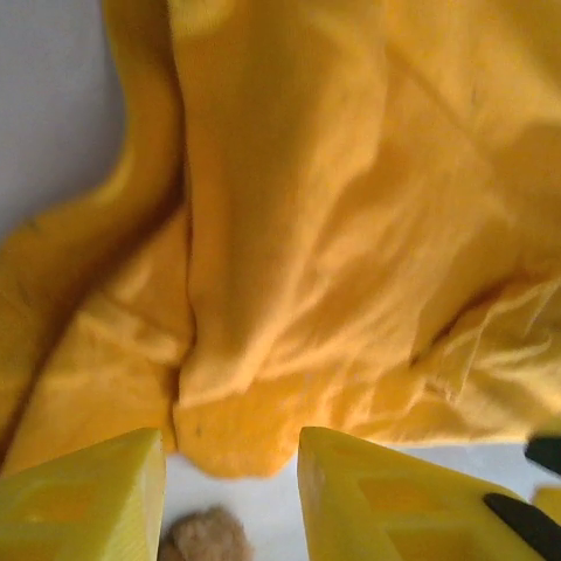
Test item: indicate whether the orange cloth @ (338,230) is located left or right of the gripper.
right
